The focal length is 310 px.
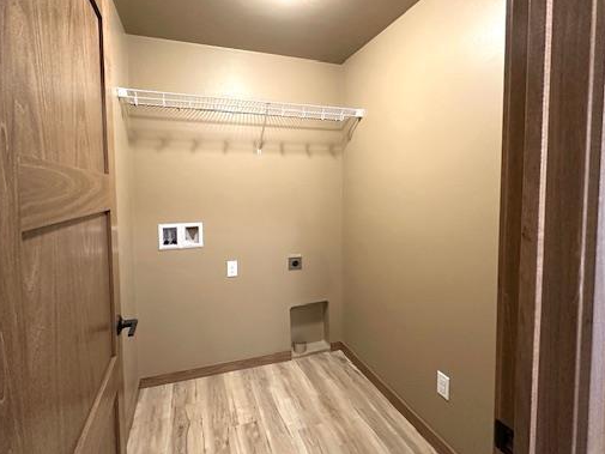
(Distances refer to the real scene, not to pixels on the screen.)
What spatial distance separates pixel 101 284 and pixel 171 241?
132cm

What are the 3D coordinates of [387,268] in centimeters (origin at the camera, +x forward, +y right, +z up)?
(206, 55, -26)

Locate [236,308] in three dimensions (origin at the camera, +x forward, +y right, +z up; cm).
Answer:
(236, -50, -60)

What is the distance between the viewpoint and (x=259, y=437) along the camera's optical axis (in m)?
1.78

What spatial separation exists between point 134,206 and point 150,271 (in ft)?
1.48

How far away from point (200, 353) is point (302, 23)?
234 cm

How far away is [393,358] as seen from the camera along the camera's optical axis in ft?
6.75

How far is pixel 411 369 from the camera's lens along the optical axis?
1.91 metres

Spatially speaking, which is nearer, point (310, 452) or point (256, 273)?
point (310, 452)

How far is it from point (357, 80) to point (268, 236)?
1.35 meters

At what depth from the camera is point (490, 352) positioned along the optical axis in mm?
1420

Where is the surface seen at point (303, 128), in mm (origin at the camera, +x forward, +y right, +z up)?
(2360, 4, 769)

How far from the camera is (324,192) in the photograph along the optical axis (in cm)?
251

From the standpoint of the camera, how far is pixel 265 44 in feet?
6.83

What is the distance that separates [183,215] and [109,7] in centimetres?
124

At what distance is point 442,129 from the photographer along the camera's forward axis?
5.13 ft

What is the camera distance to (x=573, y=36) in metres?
0.45

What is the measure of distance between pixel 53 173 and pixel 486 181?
1.51m

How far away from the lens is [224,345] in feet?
7.73

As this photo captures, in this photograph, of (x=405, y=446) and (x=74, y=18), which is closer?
(x=74, y=18)

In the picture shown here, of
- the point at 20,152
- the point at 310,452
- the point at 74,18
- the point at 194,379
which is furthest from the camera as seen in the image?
the point at 194,379

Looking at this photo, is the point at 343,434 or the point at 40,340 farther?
the point at 343,434

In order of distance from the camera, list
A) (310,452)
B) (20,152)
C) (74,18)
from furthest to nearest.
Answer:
(310,452) → (74,18) → (20,152)
